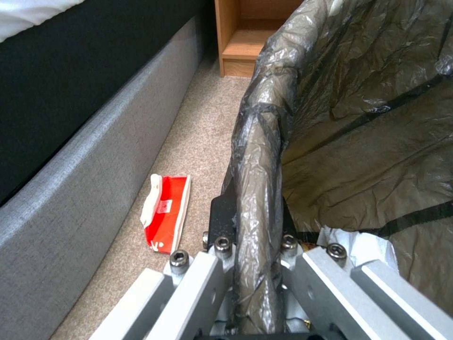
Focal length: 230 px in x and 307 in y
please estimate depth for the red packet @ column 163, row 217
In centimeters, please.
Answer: approx. 53.4 cm
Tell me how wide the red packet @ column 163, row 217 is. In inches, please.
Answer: approx. 3.9 in
